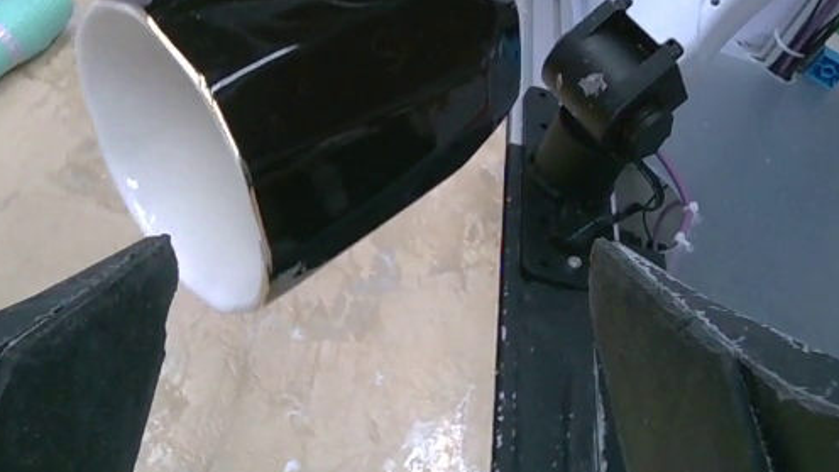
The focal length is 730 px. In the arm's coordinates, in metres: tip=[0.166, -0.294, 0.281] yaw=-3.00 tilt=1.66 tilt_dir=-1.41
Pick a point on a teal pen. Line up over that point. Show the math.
Teal pen: pixel (22, 21)
Where the gripper would land: below the image
Error right in the image ≈ -0.213 m
Error up in the image ≈ 0.319 m
Image right, in the arm's axes = (cos(yaw), sin(yaw)) = (cos(-3.00), sin(-3.00)) = (-0.990, -0.141)
Image up, in the arm's axes = (-sin(yaw), cos(yaw)) = (0.141, -0.990)
Move = error right · image right + error up · image up = -0.213 · (-0.990, -0.141) + 0.319 · (0.141, -0.990) = (0.256, -0.286) m
Goal = tip + move = (0.166, -0.294) + (0.256, -0.286) = (0.422, -0.580) m
Length of the move = √(0.256² + (-0.286)²) = 0.384 m
Already lined up (within 0.02 m)? 0.384 ≥ 0.02, so no
